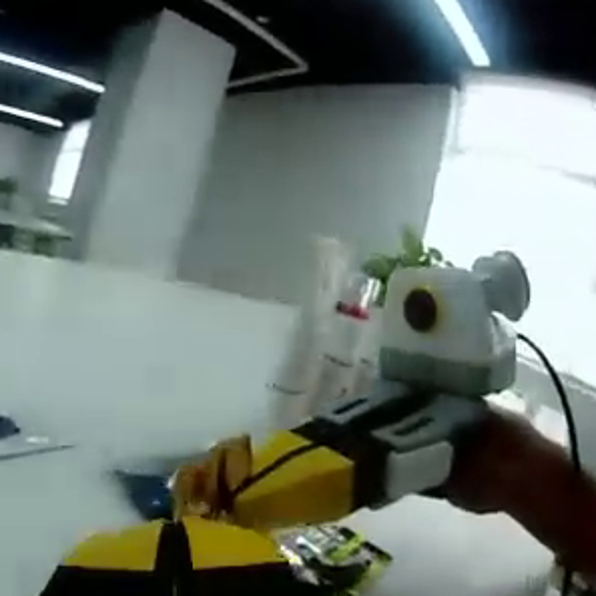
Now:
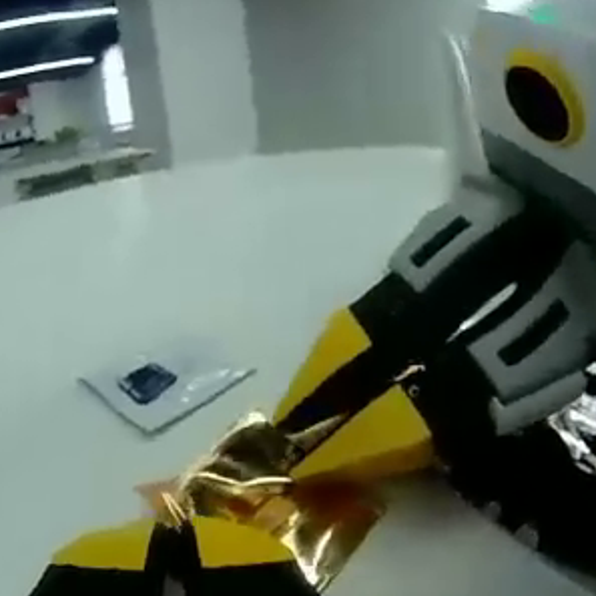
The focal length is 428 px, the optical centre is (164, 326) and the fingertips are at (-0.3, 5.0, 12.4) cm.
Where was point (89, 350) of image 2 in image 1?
out of view
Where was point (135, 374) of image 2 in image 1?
out of view
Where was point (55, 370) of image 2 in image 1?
out of view
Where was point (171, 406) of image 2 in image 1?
[11, 446]
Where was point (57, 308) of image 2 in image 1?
out of view
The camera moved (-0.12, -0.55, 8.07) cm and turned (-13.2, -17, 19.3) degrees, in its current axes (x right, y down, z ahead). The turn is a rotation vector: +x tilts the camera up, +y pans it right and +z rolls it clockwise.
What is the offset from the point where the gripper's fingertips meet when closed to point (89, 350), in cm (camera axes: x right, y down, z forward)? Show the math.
Same point in image 1: out of view, so can't triangulate
Estimated depth ~ 23.3 cm
Right of the camera = (x - centre x) * depth / focal length = (89 - 164) * 23.3 / 428 = -4.1 cm
Down from the camera = (y - centre y) * depth / focal length = (350 - 326) * 23.3 / 428 = 1.3 cm
From the fingertips = (right, down, depth) - fingertips = (-4.1, 1.3, 23.3) - (-0.3, 5.0, 12.4) = (-3.8, -3.7, 10.9) cm
Between the fingers? no
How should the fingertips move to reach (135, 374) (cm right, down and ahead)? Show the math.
Same point in image 1: out of view, so can't triangulate
Estimated depth ~ 20.5 cm
Right of the camera = (x - centre x) * depth / focal length = (135 - 164) * 20.5 / 428 = -1.4 cm
Down from the camera = (y - centre y) * depth / focal length = (374 - 326) * 20.5 / 428 = 2.3 cm
From the fingertips = (right, down, depth) - fingertips = (-1.4, 2.3, 20.5) - (-0.3, 5.0, 12.4) = (-1.1, -2.7, 8.1) cm
Between the fingers? no
